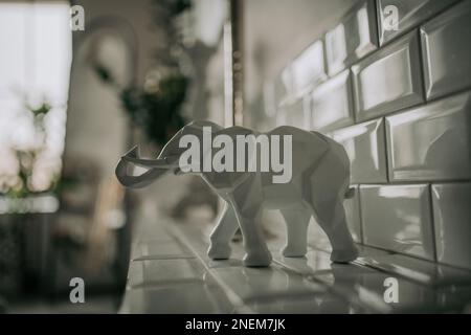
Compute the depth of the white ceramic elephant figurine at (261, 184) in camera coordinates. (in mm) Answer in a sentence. Looking through the camera, the white ceramic elephant figurine at (261, 184) is about 524 millimetres away.
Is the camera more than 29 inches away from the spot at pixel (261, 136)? No.
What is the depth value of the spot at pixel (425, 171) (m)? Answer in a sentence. The distance between the lens and the spot at pixel (425, 171) is 0.53 metres.
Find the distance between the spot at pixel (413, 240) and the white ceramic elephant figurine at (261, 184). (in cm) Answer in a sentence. The real-world distance between the spot at pixel (413, 240) and the white ceramic elephant figurine at (261, 184) is approximately 16 centimetres.
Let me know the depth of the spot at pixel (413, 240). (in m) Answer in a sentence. The estimated depth of the spot at pixel (413, 240) from the camera is 0.55 metres.
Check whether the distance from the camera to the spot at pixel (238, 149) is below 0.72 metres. Yes.
